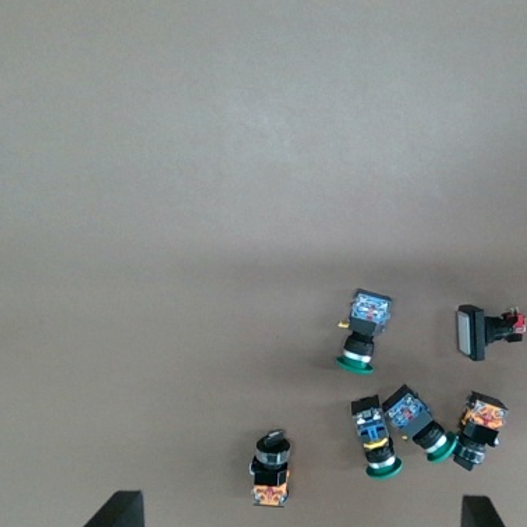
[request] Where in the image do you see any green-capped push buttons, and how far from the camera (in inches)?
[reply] (374, 430), 20.7 inches
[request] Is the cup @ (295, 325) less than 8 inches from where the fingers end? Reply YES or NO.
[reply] Not in view.
